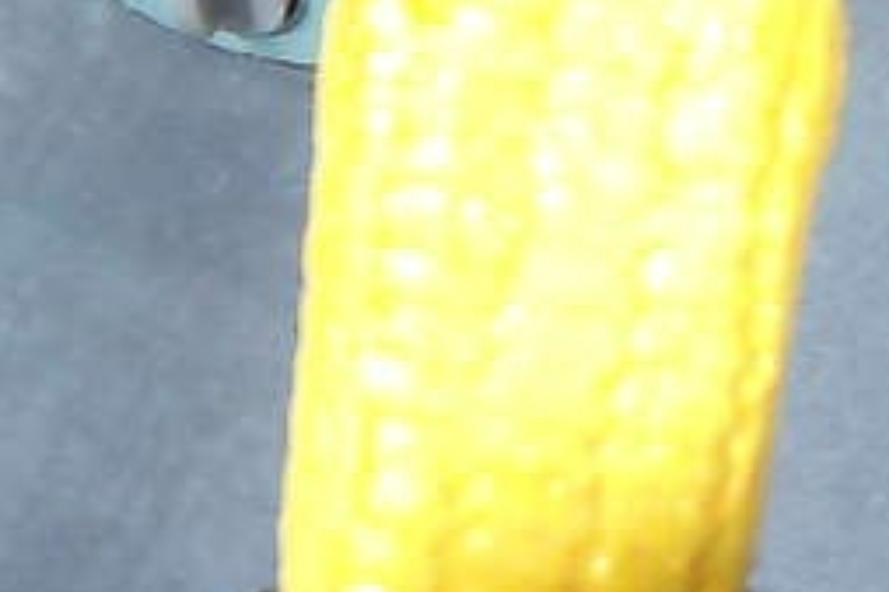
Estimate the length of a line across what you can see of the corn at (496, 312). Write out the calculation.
Real size ≈ 3.5 cm
Edge pixels: (301, 295), (790, 338)
Size in the image = sqrt((790 - 301)^2 + (338 - 295)^2) = 491 px
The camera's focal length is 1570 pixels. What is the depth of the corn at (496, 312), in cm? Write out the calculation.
Distance = focal length * real size / size in the image = 1570 * 3.5 / 491 = 11.2 cm
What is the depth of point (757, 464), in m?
0.114
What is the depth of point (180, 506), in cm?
39.5
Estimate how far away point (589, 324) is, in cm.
10.9
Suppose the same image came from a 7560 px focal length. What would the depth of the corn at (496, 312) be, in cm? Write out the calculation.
Distance = focal length * real size / size in the image = 7560 * 3.5 / 491 = 53.9 cm
